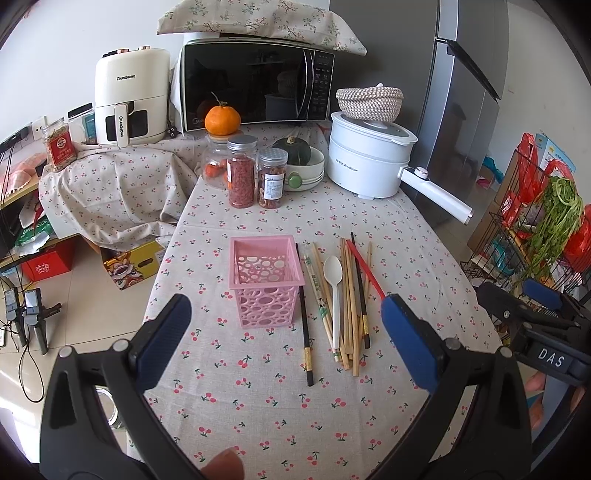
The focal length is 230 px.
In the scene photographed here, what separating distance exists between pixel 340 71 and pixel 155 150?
76.0 cm

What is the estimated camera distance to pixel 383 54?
54.3 cm

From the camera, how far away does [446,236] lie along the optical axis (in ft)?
3.19

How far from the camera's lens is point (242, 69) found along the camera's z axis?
471 mm

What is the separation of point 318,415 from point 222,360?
134 millimetres

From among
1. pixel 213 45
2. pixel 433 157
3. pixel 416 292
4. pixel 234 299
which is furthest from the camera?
pixel 433 157

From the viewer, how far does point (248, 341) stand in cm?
26.6

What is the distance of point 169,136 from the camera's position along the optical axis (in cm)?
57.9

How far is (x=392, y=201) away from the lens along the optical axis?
561mm

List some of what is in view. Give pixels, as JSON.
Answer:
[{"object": "pink holder", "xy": [265, 281]}]

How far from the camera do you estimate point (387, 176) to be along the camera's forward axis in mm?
499

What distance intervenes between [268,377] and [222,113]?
493 mm

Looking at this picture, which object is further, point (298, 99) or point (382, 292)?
point (298, 99)

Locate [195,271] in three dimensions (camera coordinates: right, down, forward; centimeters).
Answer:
(-14.4, 6.4, 34.2)

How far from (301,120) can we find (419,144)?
380 mm

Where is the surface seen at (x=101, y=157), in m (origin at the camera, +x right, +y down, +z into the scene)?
(-0.508, -0.208, 0.449)

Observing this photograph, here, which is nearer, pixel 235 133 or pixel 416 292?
pixel 416 292

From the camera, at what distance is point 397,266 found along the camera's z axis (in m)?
0.39
